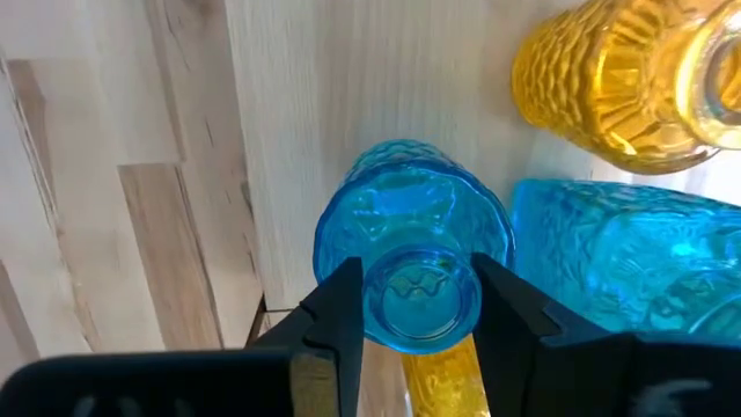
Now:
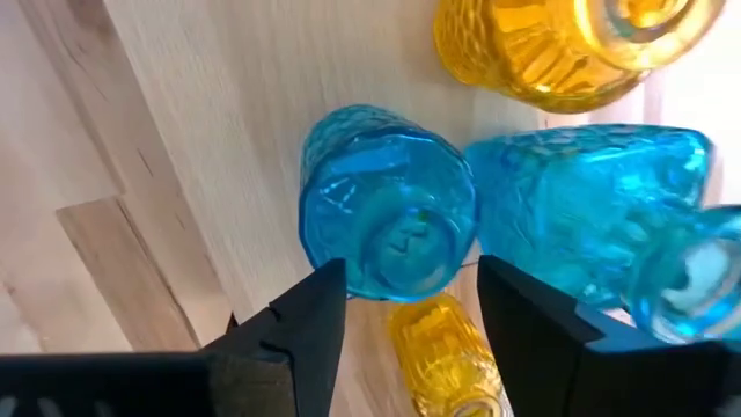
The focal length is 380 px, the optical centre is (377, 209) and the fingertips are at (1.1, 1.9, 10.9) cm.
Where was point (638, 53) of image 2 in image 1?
[724, 133]
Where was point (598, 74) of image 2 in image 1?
[668, 142]
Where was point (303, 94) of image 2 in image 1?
[380, 104]
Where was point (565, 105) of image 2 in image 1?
[632, 165]
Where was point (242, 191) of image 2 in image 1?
[301, 182]
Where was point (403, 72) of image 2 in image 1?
[475, 101]
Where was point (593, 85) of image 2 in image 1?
[662, 151]
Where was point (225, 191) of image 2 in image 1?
[285, 179]
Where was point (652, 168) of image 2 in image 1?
[709, 239]
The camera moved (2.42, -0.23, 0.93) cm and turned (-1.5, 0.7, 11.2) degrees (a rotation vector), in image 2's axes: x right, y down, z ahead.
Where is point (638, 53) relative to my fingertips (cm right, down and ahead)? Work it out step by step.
In image 1: (724, 133)
Lens distortion: small
With the camera's turn undone = (724, 133) rotated by (1.5, -0.7, -11.2) degrees = (696, 58)
Disparity in x = 696 - 638 = 58 px
Pixels from centre = 696 - 377 = 319 px
Depth = (focal length * move right - pixels from centre * move ahead) / disparity = (380 * 2.42 - 319 * 0.93) / 58 = (919.6 - 296.67) / 58 = 622.93 / 58 = 10.7 cm
Right of the camera = (x - centre x) * depth / focal length = (638 - 377) * 10.7 / 380 = 7.3 cm
Down from the camera = (y - centre y) * depth / focal length = (53 - 209) * 10.7 / 380 = -4.4 cm
From the fingertips = (right, down, depth) - fingertips = (7.3, -4.4, 10.7) - (1.1, 1.9, 10.9) = (6.2, -6.3, -0.2) cm
Would closing now pinch that exact spot? no
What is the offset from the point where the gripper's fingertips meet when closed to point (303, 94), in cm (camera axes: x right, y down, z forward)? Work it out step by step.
In image 1: (380, 104)
Lens distortion: small
With the camera's turn undone = (380, 104) rotated by (1.5, -0.7, -11.2) degrees = (354, 95)
Disparity in x = 354 - 303 = 51 px
Pixels from centre = 354 - 377 = -23 px
Depth = (focal length * move right - pixels from centre * move ahead) / disparity = (380 * 2.42 - (-23) * 0.93) / 51 = (919.6 - (-21.39)) / 51 = 940.99 / 51 = 18.5 cm
Right of the camera = (x - centre x) * depth / focal length = (303 - 377) * 18.5 / 380 = -3.6 cm
Down from the camera = (y - centre y) * depth / focal length = (94 - 209) * 18.5 / 380 = -5.6 cm
From the fingertips = (right, down, depth) - fingertips = (-3.6, -5.6, 18.5) - (1.1, 1.9, 10.9) = (-4.7, -7.5, 7.6) cm
Would closing now pinch that exact spot? no
